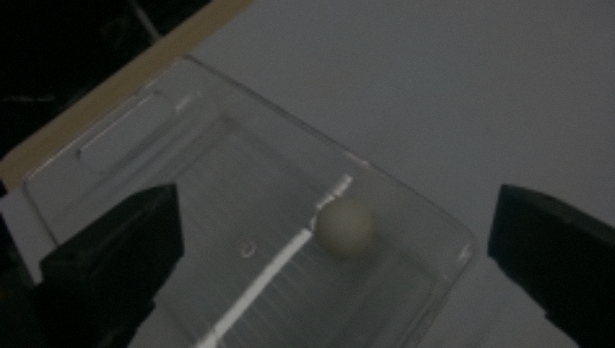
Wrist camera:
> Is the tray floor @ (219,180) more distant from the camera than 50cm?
No
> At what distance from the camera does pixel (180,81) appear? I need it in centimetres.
38
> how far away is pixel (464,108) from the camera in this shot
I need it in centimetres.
28
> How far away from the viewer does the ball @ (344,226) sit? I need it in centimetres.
22
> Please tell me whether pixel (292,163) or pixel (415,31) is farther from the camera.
pixel (415,31)
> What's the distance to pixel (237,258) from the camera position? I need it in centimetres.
25
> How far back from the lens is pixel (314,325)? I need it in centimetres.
22
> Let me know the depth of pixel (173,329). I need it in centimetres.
23
